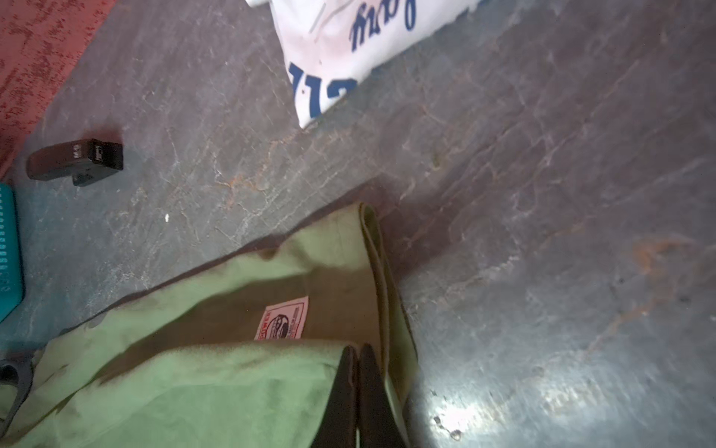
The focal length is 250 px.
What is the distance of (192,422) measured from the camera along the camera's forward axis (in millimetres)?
202

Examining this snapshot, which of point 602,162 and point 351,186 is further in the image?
point 351,186

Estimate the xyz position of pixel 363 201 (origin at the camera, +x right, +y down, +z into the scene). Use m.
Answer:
(0.006, -0.010, 0.164)

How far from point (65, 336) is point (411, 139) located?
0.455 m

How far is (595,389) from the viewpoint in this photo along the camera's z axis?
112 millimetres

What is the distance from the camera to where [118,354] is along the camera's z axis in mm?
263

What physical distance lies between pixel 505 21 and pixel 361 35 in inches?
3.06

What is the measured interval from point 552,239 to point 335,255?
0.112 m

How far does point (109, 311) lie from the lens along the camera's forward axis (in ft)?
0.875

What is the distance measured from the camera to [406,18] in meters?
0.126

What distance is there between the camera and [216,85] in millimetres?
228

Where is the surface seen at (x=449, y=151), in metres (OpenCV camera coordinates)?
(0.055, -0.036, 0.143)

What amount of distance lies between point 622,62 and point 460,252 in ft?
0.356

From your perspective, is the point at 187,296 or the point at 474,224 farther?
the point at 187,296

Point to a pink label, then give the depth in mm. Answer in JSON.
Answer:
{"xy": [282, 317], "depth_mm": 167}

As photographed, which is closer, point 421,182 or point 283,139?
point 421,182

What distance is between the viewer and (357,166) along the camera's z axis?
167 mm

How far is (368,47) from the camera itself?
0.135 meters
